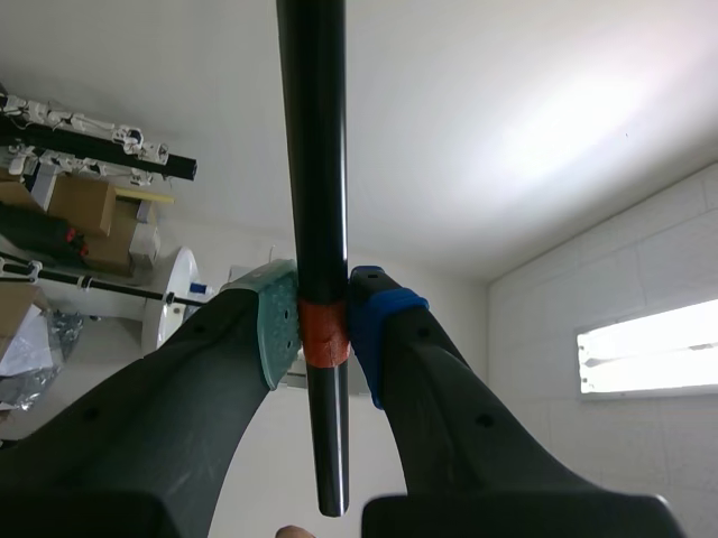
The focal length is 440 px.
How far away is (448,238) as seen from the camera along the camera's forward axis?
2.336m

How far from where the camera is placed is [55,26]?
1293 millimetres

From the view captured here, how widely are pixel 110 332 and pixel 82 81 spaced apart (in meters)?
1.230

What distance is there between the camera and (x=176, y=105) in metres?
1.580

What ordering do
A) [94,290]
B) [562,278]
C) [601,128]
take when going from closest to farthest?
[601,128] → [94,290] → [562,278]

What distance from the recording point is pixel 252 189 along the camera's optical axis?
2094 millimetres

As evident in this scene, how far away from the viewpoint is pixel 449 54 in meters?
1.257

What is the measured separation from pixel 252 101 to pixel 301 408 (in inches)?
62.61

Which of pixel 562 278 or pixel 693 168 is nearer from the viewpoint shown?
pixel 693 168

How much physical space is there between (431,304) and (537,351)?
2.378 ft

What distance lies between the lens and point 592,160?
1.608 m

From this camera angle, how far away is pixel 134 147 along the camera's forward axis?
1.511 m

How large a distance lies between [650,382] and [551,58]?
116.3cm

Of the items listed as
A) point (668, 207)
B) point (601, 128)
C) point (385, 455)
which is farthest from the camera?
point (385, 455)

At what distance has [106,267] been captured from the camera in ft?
7.124

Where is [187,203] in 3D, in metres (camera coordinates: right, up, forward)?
(-0.929, 0.329, 2.283)

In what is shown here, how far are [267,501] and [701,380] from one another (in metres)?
1.927

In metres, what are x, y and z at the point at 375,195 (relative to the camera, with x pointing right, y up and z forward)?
(0.042, 0.325, 2.021)

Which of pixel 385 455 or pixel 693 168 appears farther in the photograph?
pixel 385 455

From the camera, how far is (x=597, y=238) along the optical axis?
77.90 inches

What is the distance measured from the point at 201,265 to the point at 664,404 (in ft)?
7.258

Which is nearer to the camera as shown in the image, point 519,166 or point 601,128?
point 601,128

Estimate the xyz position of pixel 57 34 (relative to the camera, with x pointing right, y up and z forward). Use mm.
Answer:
(-936, 707, 1315)
